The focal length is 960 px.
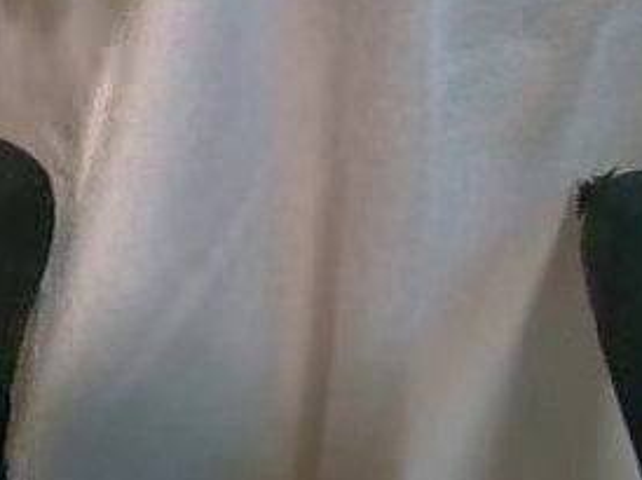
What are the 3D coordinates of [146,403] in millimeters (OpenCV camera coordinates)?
(-17, 15, 92)

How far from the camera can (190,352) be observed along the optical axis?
93 millimetres

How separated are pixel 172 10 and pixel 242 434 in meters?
0.043

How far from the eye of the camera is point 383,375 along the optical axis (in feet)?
0.347

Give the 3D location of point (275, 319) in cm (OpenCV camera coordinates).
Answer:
(-0.5, 0.8, 9.8)

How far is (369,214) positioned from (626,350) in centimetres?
2.7

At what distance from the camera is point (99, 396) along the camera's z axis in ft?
0.292

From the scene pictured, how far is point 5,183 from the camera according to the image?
8.8 centimetres

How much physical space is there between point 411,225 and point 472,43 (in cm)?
2.0

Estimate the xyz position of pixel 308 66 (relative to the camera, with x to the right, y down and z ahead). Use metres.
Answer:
(-0.001, -0.017, 0.090)

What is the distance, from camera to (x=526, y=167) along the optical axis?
0.336 ft

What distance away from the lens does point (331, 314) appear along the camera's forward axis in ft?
0.333

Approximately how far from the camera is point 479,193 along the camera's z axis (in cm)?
10.2

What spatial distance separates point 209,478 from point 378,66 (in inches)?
1.75

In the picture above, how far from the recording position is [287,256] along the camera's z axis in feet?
0.318

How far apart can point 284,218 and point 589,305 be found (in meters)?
0.037

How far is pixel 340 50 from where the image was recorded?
0.298 feet
